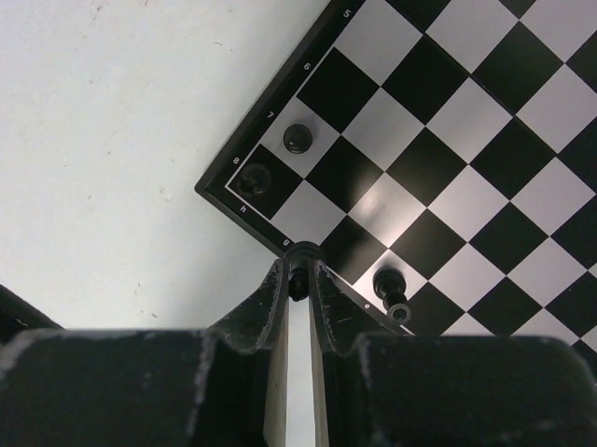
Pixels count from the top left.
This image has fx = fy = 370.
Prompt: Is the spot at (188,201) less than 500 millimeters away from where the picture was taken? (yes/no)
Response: Yes

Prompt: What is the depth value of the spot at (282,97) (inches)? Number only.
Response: 7.7

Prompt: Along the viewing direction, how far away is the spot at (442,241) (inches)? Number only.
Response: 8.2

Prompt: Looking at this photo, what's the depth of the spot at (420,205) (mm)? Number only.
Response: 204

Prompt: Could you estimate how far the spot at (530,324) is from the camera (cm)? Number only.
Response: 21.8

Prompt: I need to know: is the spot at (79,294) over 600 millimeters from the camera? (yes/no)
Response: No

